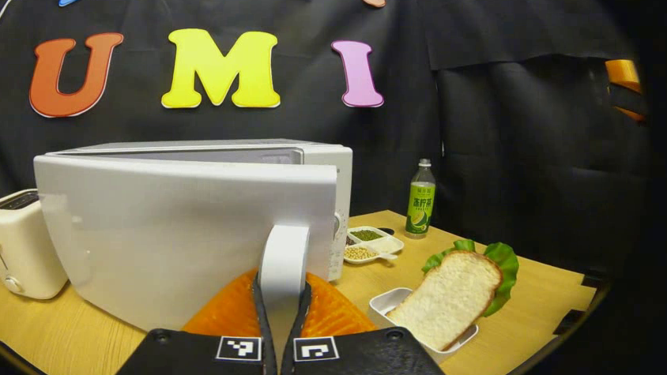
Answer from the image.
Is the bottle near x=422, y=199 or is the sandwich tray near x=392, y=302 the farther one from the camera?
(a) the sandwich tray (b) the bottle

b

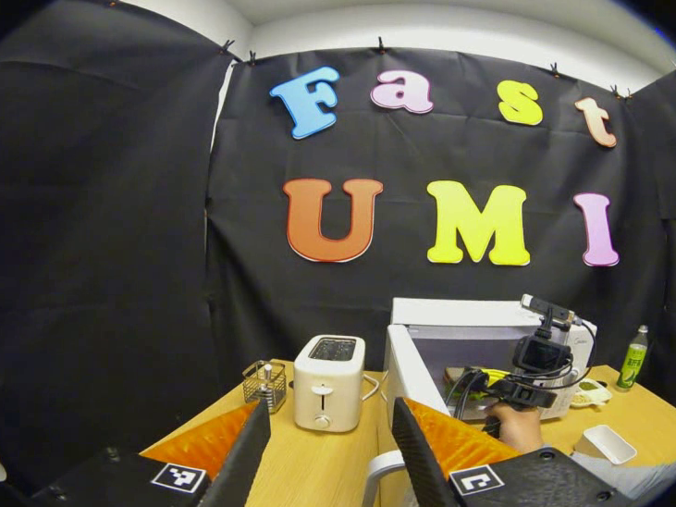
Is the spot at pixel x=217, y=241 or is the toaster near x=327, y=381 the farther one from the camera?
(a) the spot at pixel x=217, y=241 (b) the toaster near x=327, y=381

a

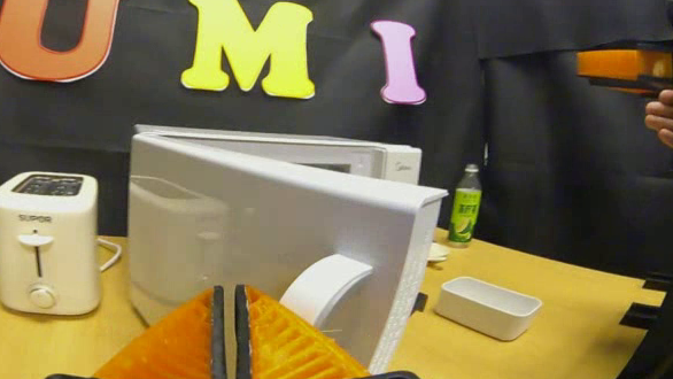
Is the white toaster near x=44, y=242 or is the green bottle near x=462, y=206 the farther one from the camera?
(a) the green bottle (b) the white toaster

a

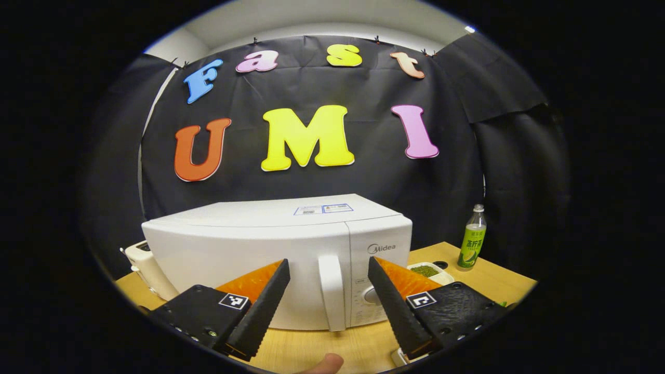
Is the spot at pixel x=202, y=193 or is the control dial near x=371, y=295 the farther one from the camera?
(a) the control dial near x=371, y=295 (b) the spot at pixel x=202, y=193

b

